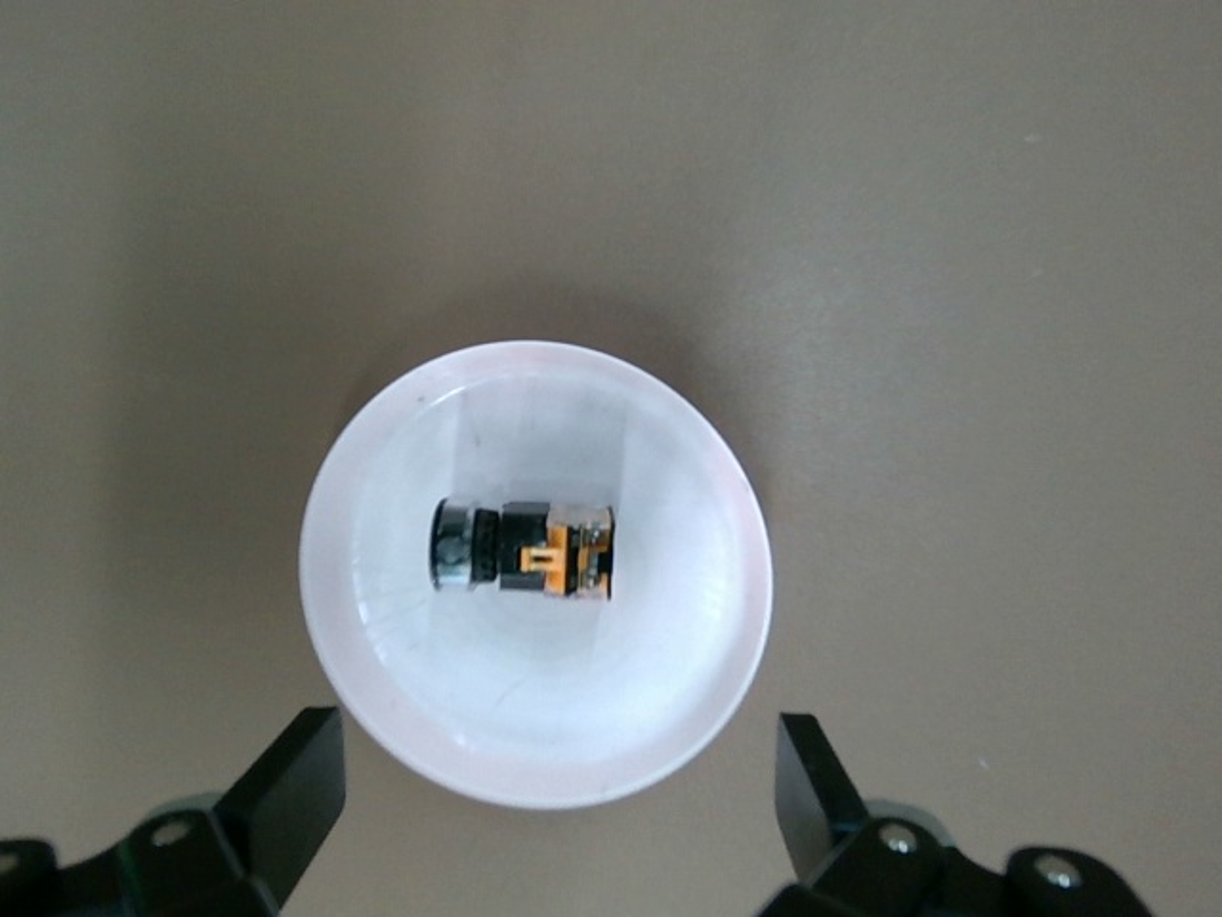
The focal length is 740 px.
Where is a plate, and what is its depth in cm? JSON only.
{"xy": [554, 774], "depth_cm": 30.1}
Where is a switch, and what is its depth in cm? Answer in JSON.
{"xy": [527, 549], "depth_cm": 26.6}
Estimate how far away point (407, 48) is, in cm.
28.4
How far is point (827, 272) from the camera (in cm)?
27.8
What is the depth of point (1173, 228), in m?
0.264
